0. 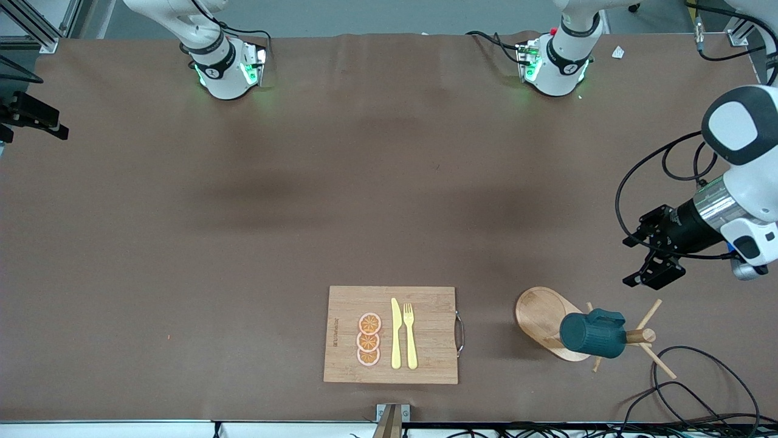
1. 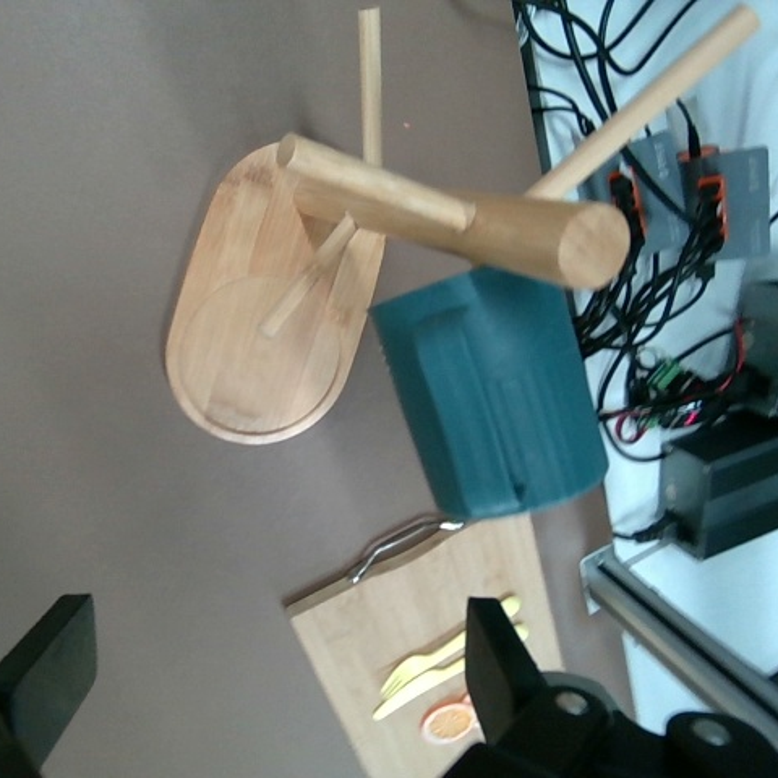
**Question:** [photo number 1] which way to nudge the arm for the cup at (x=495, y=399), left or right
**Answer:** Right.

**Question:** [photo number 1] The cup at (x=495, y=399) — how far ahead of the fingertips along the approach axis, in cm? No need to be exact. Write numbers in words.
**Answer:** Seven centimetres.

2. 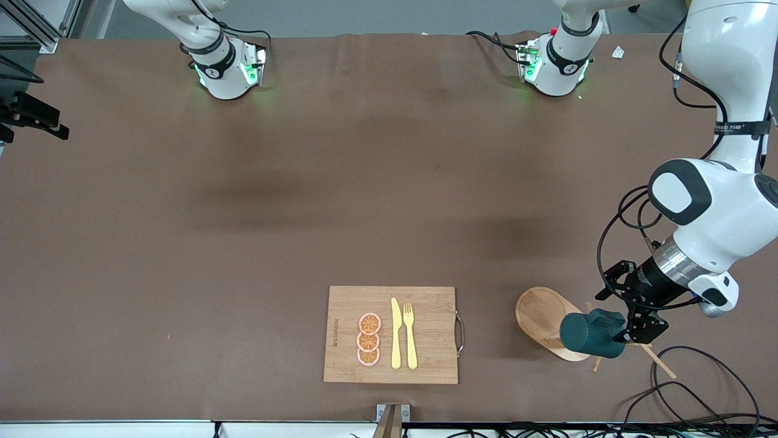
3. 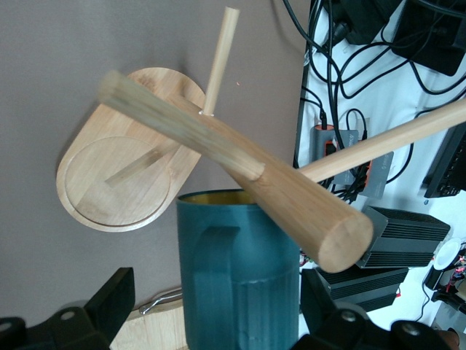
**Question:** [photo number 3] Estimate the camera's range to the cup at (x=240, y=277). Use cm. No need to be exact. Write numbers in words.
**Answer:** Fourteen centimetres.

